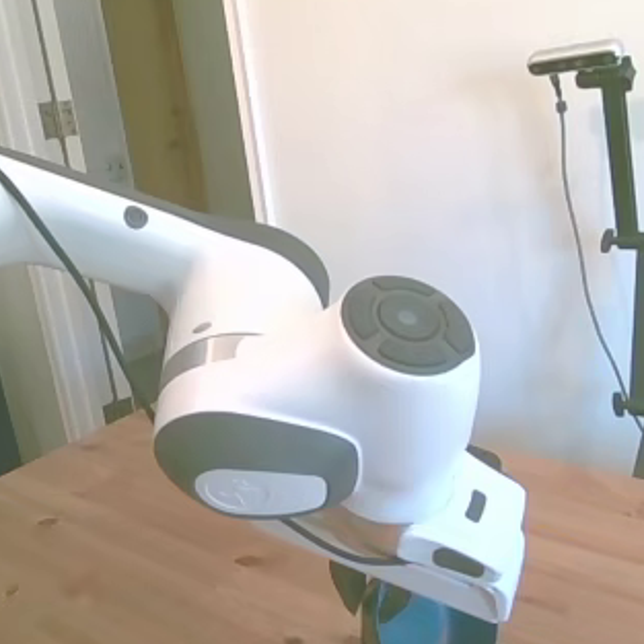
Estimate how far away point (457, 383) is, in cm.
39.8
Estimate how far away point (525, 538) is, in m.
0.521
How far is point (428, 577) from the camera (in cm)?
53.7
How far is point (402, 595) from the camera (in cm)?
58.5
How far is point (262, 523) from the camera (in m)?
0.583
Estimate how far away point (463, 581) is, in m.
0.525
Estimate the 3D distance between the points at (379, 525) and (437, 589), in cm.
10.8
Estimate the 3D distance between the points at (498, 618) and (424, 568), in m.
0.059
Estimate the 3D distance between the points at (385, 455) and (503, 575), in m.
0.124
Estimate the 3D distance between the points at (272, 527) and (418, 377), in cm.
24.7
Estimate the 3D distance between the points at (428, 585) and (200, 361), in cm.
24.3
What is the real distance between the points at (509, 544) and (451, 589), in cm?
7.5
